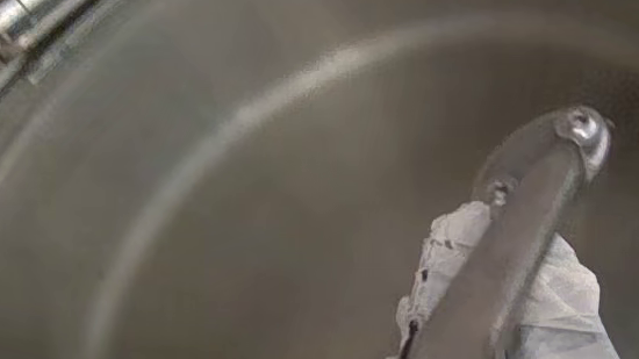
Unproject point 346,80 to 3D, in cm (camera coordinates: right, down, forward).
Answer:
(1.4, -4.7, 37.5)

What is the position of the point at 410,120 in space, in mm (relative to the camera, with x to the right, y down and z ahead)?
(43, -27, 357)

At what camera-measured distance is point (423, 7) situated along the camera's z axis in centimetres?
35.3

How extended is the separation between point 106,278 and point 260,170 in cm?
8.7

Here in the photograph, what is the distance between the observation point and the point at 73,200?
0.353m

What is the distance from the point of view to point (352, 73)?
1.229 feet

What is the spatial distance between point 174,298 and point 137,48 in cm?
11.3

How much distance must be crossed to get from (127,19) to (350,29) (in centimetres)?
9.9

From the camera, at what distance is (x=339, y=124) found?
0.374 meters

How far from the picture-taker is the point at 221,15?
37.0 cm

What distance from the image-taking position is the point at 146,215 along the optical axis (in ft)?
1.213

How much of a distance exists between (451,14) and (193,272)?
0.166 meters

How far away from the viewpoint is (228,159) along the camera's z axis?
1.251 ft

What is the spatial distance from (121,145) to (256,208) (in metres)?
0.066

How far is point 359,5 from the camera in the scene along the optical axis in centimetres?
36.4

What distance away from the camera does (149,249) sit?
0.365 metres

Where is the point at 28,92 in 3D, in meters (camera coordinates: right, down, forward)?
(-0.122, -0.036, 0.351)
